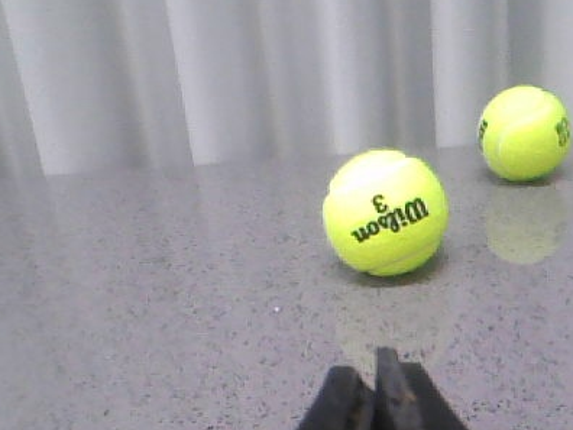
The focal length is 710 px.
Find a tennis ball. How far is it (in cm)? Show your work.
Pixel: (385, 209)
Edge pixels: (365, 271), (404, 154)
Apparent span = √((404 − 365)² + (271 − 154)²) = 123 px
Actual span ≈ 6.6 cm
Distance from the camera = focal length × actual span ÷ apparent span = 710 × 6.6 ÷ 123 = 38.1 cm
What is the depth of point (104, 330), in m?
0.369
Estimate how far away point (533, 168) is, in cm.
51.4
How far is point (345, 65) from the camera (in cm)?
63.2
